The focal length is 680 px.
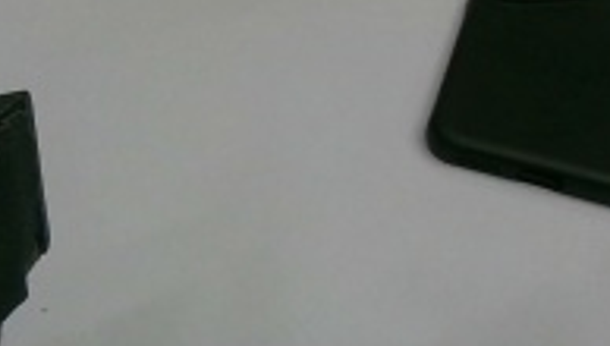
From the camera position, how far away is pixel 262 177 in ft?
0.740

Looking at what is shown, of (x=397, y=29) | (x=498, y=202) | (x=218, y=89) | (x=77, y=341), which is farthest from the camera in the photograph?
(x=397, y=29)

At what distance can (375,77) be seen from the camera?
267 millimetres

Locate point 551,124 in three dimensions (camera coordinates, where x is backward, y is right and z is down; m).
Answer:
(-0.238, 0.087, -0.017)

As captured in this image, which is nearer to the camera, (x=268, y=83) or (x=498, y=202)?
(x=498, y=202)

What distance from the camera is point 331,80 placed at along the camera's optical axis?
26.4 cm

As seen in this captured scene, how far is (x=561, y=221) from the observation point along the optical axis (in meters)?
0.218

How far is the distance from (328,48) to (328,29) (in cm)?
1.4

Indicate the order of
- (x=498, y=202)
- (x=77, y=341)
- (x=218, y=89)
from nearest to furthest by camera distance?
1. (x=77, y=341)
2. (x=498, y=202)
3. (x=218, y=89)

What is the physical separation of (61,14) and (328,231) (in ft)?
0.528

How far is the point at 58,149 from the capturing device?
0.230 m

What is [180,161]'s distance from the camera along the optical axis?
22.9cm

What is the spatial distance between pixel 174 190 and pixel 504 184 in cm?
10.9

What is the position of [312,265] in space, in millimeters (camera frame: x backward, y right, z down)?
(-202, 2, 26)

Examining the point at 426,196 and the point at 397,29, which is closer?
the point at 426,196

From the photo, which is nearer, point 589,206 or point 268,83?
point 589,206

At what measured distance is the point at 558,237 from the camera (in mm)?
213

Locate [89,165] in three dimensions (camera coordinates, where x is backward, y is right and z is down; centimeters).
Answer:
(-22.6, -7.1, -0.3)

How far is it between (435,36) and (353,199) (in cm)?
10.4

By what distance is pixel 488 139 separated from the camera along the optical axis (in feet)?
0.754

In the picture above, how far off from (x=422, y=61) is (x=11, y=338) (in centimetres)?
17.9

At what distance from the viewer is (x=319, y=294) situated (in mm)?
195

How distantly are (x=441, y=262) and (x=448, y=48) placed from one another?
0.369 feet
